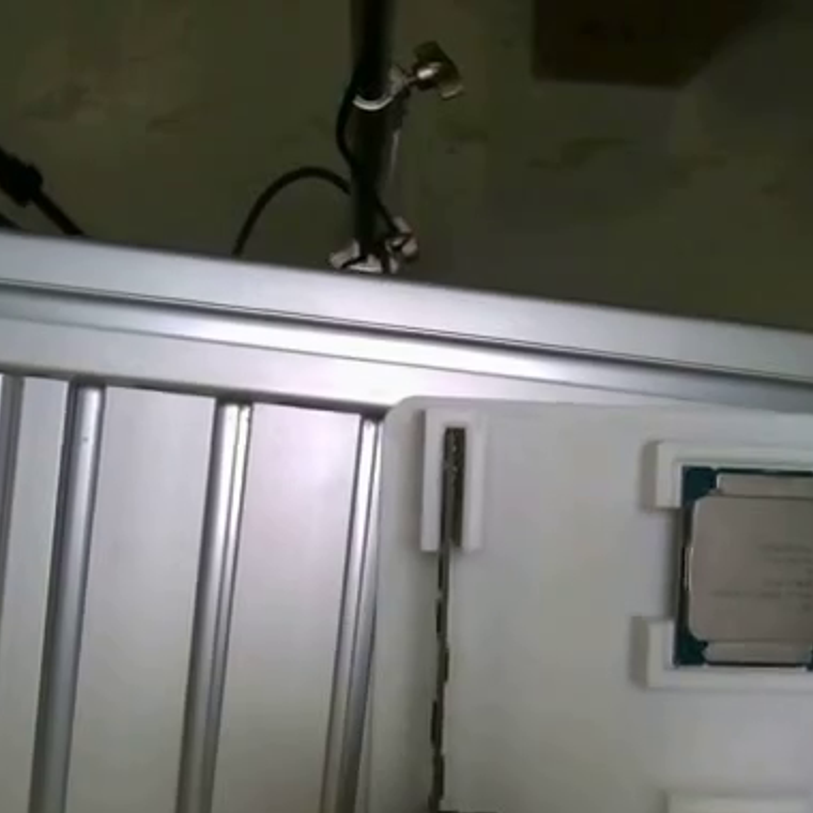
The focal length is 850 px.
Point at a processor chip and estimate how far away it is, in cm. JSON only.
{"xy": [767, 533], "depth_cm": 21.7}
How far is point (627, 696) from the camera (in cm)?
22.9
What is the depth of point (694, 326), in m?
0.236
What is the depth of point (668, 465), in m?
0.218
